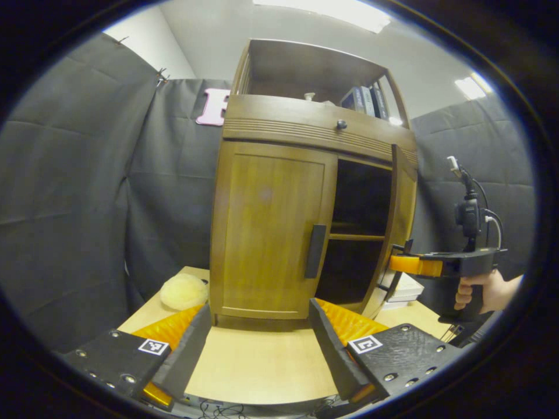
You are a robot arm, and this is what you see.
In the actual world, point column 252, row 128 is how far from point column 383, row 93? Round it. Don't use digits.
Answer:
Twenty-four inches
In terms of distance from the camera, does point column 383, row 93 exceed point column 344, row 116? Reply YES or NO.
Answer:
YES
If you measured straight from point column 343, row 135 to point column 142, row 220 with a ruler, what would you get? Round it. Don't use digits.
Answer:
Forty-eight inches
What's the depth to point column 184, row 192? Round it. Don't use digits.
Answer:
Forty-two inches
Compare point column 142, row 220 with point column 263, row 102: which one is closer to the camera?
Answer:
Point column 263, row 102
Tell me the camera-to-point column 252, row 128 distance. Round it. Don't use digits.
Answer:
Fifteen inches
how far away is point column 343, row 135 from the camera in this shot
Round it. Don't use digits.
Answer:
Sixteen inches
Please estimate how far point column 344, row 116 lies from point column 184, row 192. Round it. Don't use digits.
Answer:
Forty-one inches
